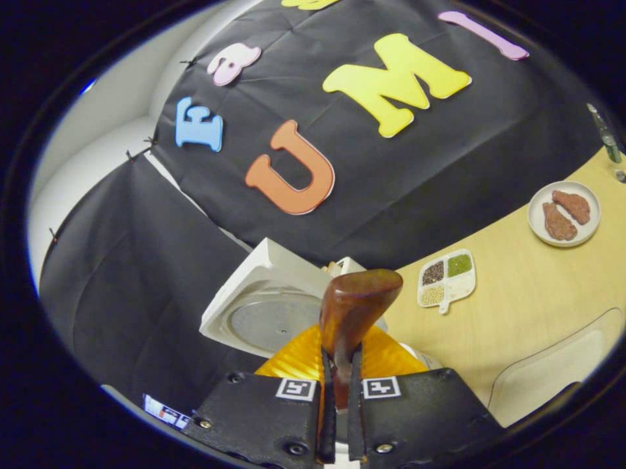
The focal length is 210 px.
Give the depth of the spot at (442, 339) relative to the camera.
=> Around 32 centimeters.
What is the Euclidean distance between the divided seasoning dish at (448, 279) and the spoon at (355, 306)?
=> Around 48 centimeters.
What distance is the spot at (447, 320) from the camera at?
=> Around 35 centimeters.
